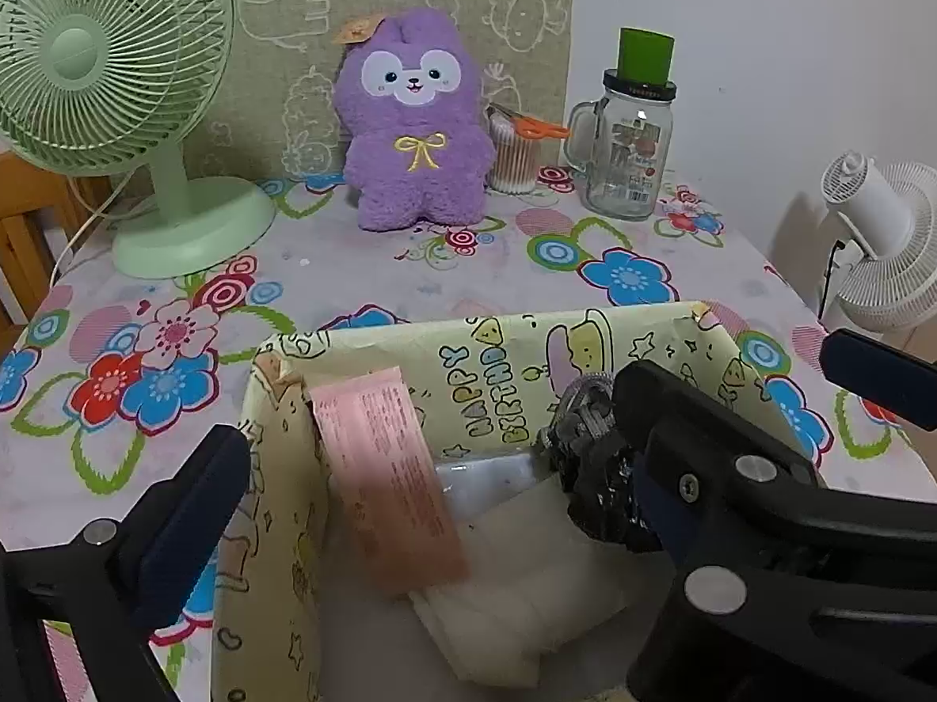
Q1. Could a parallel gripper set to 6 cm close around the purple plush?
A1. nope

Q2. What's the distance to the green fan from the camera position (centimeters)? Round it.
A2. 21 cm

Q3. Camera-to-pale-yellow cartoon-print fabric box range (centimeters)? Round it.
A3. 20 cm

